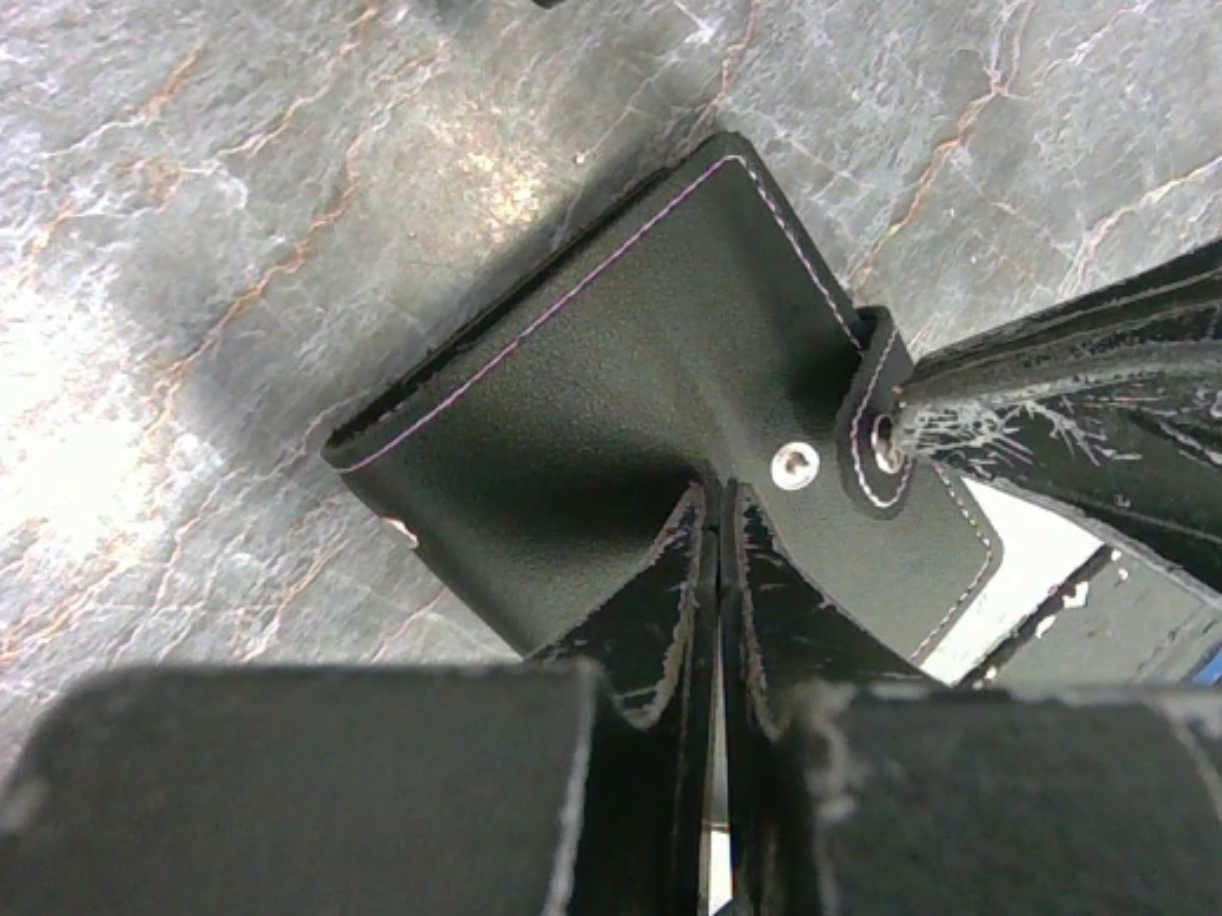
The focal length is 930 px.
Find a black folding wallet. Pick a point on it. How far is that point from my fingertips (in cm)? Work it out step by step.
Where the fingertips would meet: pixel (719, 513), depth ≈ 14.9 cm
Black folding wallet: pixel (688, 342), depth ≈ 14.6 cm
Forward = object depth − fingertip depth = 14.6 − 14.9 = -0.3 cm
Right of the fingertips ≈ -0.5 cm
Down from the fingertips ≈ -2.7 cm
Straight-line distance = √(forward² + right² + down²) = √((-0.3)² + (-0.5)² + (-2.7)²) = 2.8 cm
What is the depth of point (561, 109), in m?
0.146
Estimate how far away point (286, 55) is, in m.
0.126
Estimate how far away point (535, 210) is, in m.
0.147
